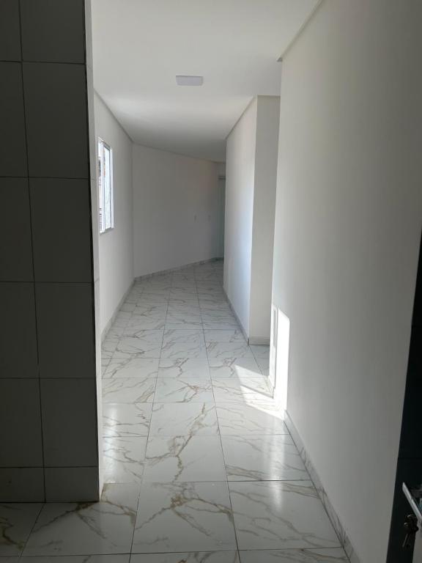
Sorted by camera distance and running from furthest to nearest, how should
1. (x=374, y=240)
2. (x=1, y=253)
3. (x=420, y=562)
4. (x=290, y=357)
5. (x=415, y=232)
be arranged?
(x=290, y=357)
(x=1, y=253)
(x=374, y=240)
(x=415, y=232)
(x=420, y=562)

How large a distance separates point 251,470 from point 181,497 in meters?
0.44

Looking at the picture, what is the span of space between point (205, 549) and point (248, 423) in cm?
117

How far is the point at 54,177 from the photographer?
200cm

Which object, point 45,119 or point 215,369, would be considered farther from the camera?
point 215,369

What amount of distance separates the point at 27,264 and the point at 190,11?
168 cm

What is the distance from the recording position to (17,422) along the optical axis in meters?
2.16

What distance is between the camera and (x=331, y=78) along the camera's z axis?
2.23 meters

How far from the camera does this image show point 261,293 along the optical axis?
15.4 feet

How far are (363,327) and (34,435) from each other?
5.17 ft

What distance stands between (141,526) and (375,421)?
1.17m

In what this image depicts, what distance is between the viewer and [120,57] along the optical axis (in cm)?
334

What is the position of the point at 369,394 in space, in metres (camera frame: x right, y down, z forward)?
(0.58, 0.41, 1.69)

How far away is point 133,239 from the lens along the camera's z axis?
7.99 metres

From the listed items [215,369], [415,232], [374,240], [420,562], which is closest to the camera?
[420,562]

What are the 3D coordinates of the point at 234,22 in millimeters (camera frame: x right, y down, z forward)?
(139, -1513, 2689)

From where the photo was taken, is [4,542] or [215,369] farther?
[215,369]

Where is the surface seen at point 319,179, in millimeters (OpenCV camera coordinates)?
(565, -527, 2393)

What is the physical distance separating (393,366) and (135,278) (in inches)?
273

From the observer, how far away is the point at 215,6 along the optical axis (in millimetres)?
2510

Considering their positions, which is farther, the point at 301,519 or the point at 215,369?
the point at 215,369

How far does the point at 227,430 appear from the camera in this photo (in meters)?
2.96

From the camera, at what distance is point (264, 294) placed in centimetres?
469
